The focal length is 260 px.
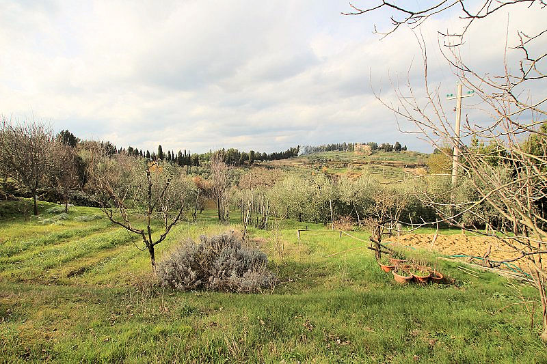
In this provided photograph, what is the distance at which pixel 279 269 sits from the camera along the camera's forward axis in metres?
8.69

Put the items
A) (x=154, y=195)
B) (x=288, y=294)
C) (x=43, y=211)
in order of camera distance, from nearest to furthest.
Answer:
(x=288, y=294) < (x=43, y=211) < (x=154, y=195)

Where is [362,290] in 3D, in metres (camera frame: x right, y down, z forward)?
(2.15, 2.64, 6.32)

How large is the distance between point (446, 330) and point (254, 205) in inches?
794

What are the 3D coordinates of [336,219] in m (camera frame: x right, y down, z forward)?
(5.22, 3.13, 21.70)

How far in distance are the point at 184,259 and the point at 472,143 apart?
22.8 ft

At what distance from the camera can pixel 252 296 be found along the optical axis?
5.84 m

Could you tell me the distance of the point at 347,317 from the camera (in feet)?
14.3

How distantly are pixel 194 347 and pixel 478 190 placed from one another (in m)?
3.72

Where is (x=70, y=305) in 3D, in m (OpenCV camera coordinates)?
(-3.89, 2.37, 5.00)

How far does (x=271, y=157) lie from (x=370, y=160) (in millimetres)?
24430

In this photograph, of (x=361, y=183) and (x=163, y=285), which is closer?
(x=163, y=285)

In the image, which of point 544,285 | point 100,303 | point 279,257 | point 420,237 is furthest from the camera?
point 420,237

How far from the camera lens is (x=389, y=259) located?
28.2 feet

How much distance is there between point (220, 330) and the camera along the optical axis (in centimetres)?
378

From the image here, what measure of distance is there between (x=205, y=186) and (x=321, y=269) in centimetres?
2424

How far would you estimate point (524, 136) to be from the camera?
2881 mm

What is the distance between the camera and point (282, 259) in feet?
31.9

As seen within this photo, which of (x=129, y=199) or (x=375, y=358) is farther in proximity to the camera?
(x=129, y=199)

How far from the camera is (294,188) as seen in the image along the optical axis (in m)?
23.3

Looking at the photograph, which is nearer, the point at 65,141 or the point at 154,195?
the point at 154,195

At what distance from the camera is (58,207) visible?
58.8 ft

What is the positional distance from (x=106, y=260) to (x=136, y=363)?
7.69 meters
